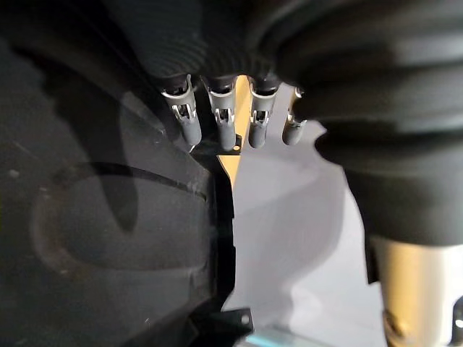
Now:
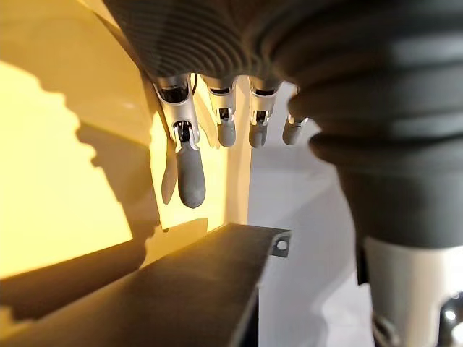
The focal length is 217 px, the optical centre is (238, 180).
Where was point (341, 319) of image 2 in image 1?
[306, 302]
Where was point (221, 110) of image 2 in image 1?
on the gripper
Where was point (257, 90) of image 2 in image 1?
on the gripper
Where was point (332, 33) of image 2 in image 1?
on the gripper
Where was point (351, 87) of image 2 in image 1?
on the gripper
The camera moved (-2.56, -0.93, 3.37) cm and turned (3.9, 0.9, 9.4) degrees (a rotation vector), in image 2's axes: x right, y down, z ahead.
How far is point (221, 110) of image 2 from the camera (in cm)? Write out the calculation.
Match in image 1: it moves with the camera, so can't triangulate
Depth ≈ 12.5 cm
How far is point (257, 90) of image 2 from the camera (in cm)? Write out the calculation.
Match in image 1: it moves with the camera, so can't triangulate
Depth ≈ 11.1 cm
